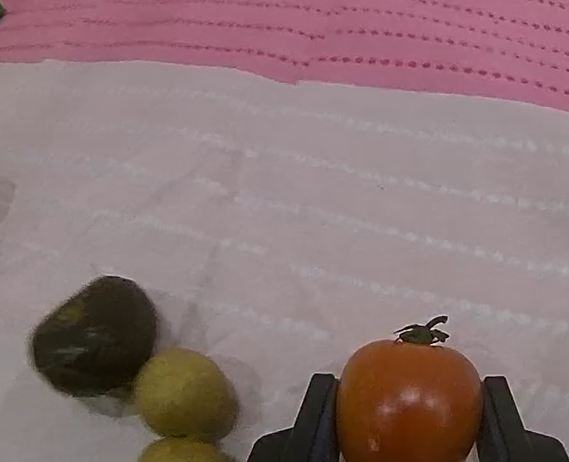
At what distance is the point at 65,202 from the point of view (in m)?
0.20

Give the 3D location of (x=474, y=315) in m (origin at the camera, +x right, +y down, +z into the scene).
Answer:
(0.053, 0.024, 0.140)

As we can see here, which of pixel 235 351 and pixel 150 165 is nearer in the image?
pixel 235 351

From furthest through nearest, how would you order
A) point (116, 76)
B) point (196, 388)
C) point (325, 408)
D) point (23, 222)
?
point (116, 76), point (23, 222), point (196, 388), point (325, 408)

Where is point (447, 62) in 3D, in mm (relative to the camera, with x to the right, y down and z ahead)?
(63, -68, 198)

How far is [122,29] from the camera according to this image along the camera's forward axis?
264mm

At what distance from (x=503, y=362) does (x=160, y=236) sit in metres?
0.12

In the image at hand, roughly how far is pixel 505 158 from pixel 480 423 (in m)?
0.10

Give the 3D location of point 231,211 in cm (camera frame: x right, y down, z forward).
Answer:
(-1.8, -0.7, 17.8)

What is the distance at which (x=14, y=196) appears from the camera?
20.9cm

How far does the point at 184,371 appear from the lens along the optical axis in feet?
0.42

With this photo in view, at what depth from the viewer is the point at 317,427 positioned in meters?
0.09

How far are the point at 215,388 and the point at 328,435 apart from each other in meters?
0.04

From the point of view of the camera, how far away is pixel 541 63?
19.2 cm

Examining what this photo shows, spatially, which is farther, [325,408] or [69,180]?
[69,180]

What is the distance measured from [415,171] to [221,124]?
0.256ft

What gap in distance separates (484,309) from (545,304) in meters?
0.02

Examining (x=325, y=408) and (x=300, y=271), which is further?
(x=300, y=271)

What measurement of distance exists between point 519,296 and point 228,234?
0.305ft

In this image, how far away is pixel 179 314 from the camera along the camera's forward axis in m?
0.16

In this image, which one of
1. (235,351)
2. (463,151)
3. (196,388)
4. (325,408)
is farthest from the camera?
(463,151)

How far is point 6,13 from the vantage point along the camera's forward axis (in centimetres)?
32.8

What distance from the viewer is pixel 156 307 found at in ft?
0.54
